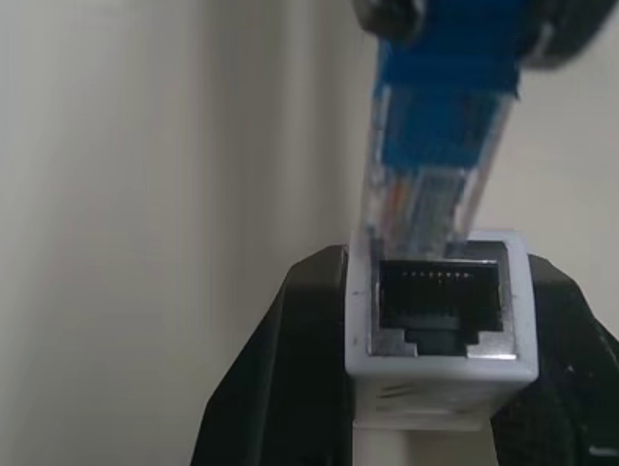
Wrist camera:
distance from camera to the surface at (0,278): 102 millimeters
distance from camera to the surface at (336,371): 65 millimeters
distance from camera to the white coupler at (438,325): 69 millimeters
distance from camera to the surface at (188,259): 103 millimeters
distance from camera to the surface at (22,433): 94 millimeters
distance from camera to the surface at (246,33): 120 millimeters
